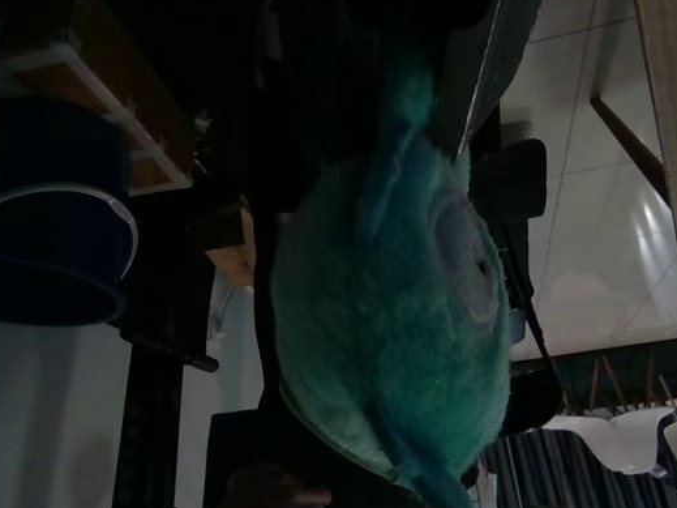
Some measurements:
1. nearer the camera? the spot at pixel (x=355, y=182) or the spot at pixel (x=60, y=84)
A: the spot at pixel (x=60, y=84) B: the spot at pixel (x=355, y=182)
B: the spot at pixel (x=355, y=182)
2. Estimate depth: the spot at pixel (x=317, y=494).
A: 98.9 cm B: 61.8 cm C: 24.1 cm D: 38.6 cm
B: 61.8 cm
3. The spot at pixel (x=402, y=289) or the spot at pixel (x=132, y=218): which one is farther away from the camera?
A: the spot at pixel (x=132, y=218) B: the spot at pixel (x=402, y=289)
A: the spot at pixel (x=132, y=218)
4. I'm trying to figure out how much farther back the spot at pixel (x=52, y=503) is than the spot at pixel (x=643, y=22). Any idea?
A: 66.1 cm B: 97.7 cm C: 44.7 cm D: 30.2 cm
A: 66.1 cm
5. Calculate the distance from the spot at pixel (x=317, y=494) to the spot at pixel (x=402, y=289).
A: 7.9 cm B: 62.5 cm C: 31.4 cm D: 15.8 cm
B: 62.5 cm
